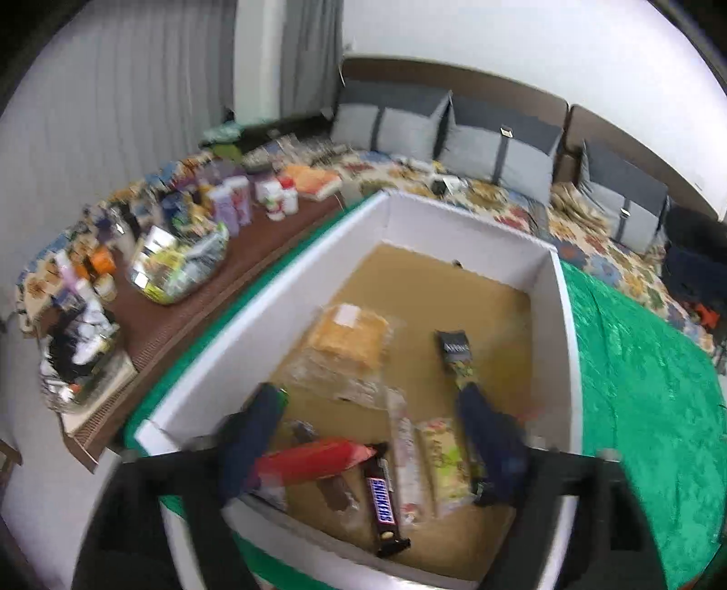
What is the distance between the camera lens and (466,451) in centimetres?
24.5

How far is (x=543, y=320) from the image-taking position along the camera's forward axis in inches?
13.42

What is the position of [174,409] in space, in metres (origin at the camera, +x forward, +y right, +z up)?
(0.165, -0.145, -0.073)

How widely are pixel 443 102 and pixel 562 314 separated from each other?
1.332 meters

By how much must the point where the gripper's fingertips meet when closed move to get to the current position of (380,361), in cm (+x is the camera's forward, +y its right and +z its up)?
(19.6, 1.6, -2.3)

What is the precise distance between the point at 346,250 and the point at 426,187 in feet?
2.435

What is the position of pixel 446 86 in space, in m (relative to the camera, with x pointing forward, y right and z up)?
(1.062, 0.411, 1.183)

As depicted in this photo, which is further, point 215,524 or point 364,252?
point 364,252

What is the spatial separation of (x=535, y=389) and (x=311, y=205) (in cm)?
72.9

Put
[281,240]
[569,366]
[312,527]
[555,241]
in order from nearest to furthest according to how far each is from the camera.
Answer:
1. [312,527]
2. [569,366]
3. [281,240]
4. [555,241]

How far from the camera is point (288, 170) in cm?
86.4

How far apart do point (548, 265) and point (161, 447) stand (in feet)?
1.706

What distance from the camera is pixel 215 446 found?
0.231 feet

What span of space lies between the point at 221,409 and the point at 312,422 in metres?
0.092

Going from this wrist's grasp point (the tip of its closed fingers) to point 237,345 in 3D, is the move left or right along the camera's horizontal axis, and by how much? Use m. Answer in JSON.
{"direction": "left", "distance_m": 0.112}

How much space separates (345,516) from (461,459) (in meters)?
0.124

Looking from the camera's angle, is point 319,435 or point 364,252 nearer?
point 319,435

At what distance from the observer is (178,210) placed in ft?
1.888

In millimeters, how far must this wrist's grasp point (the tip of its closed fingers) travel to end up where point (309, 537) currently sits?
115

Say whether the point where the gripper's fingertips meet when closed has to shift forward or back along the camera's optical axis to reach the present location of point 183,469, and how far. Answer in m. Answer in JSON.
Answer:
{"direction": "back", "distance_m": 0.071}

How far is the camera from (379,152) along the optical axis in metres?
1.258

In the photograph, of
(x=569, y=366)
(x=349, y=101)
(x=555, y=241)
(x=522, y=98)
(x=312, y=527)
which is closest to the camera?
(x=312, y=527)

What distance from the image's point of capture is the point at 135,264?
43.6 centimetres

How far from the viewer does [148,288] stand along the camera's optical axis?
42.8 cm

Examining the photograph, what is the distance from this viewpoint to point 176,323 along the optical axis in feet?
1.417

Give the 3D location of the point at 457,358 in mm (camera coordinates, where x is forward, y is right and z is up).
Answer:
(323, 108, -56)
